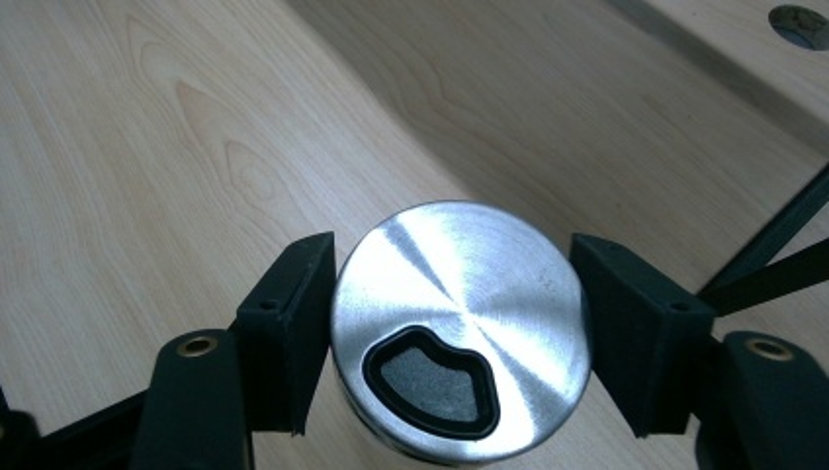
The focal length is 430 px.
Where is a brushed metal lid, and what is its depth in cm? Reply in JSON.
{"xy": [462, 341], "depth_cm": 8.4}
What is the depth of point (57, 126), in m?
0.316
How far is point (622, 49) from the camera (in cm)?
40.7
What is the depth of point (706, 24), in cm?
43.6
